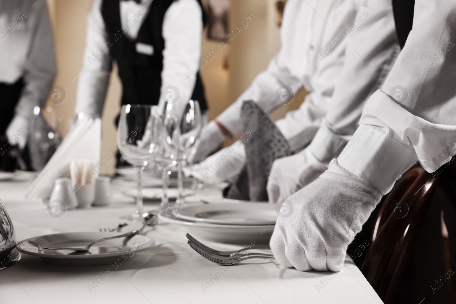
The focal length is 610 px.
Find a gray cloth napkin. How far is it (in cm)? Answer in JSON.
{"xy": [257, 154], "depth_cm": 115.6}
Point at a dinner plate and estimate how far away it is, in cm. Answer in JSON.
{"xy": [83, 240], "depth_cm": 80.0}
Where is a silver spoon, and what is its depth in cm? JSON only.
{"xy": [147, 222], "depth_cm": 95.0}
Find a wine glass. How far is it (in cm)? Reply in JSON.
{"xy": [137, 143], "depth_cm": 101.5}
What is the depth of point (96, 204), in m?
1.169
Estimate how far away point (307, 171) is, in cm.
120.7
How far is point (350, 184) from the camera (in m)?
0.765
